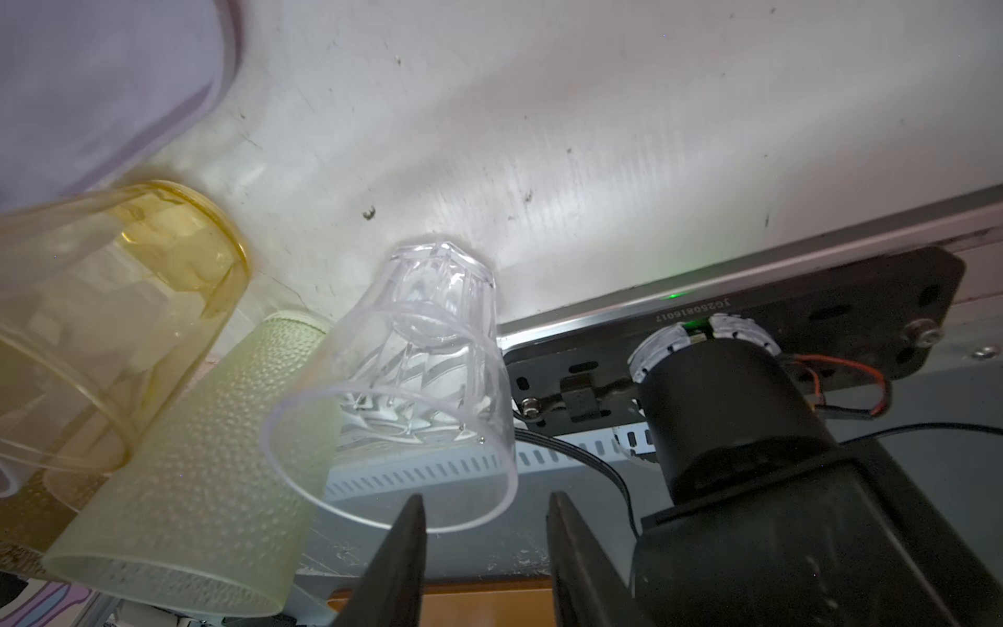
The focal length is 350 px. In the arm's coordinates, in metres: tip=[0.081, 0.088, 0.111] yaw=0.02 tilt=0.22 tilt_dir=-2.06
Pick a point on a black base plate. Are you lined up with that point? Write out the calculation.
Black base plate: pixel (846, 310)
Spot straight below the gripper: (500, 286)
Error right in the image ≈ 0.153 m
Error up in the image ≈ 0.005 m, after correcting for the viewing angle (in raw pixels, the point is below the landing spot)
Image right, in the arm's axes = (cos(yaw), sin(yaw)) = (cos(0.02), sin(0.02)) = (1.000, 0.020)
Image up, in the arm's axes = (-sin(yaw), cos(yaw)) = (-0.020, 1.000)
Move = error right × image right + error up × image up = 0.153 × (1.000, 0.020) + 0.005 × (-0.020, 1.000) = (0.153, 0.008) m
Target = tip + move = (0.081, 0.088) + (0.153, 0.008) = (0.234, 0.096) m
Distance to move = √(0.153² + 0.008²) = 0.153 m
Lined up (within 0.02 m)? 0.153 ≥ 0.02, so no
